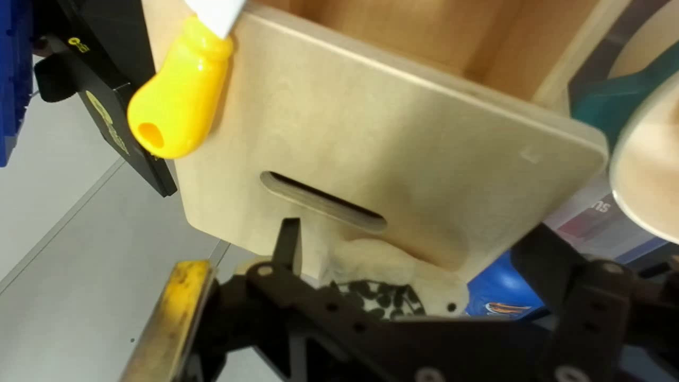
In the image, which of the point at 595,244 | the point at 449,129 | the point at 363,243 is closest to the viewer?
the point at 449,129

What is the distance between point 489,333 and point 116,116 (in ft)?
1.67

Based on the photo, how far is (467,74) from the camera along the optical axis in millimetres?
209

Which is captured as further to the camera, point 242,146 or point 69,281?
point 69,281

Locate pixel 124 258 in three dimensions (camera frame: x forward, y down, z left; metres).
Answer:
(1.163, 0.201, 0.637)

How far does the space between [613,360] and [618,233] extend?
0.855ft

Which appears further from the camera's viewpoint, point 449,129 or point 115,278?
point 115,278

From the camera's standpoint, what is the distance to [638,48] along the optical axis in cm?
16.6

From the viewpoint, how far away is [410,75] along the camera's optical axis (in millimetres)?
110

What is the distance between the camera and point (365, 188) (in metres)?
0.15

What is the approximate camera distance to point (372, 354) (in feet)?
0.25

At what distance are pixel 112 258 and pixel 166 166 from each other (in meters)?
0.74

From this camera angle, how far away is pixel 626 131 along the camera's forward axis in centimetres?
15.5

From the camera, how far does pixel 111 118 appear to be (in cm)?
51.0

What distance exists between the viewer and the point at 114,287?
1112 millimetres

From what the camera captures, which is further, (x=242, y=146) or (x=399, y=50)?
(x=399, y=50)

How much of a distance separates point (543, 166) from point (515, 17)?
0.10 meters

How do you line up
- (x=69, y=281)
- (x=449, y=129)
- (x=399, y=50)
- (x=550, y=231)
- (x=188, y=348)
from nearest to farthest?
1. (x=188, y=348)
2. (x=449, y=129)
3. (x=550, y=231)
4. (x=399, y=50)
5. (x=69, y=281)

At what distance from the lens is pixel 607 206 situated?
26.8 cm

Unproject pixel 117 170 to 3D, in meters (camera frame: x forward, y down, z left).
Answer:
(1.319, -0.069, 0.748)

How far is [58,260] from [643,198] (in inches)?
52.83

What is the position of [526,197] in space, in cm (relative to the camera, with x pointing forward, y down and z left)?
(12.8, 0.2, -6.2)

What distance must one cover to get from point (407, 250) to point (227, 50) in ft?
0.35
